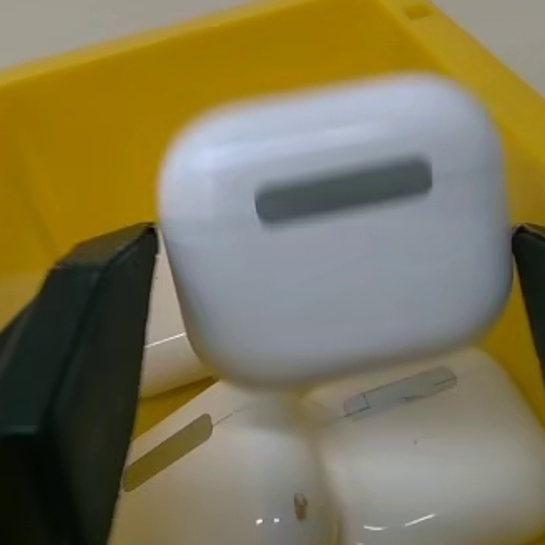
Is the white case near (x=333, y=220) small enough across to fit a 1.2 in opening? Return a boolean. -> False
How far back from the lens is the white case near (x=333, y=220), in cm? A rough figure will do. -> ~9 cm
